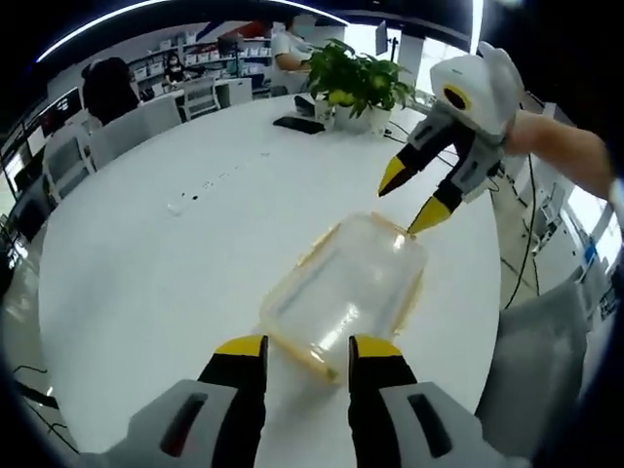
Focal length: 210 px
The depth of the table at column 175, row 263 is 25 cm.
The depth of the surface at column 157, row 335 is 18 cm.
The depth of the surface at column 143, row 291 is 21 cm.
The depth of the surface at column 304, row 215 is 33 cm.
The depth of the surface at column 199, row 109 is 225 cm.
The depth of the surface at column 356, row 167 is 46 cm.
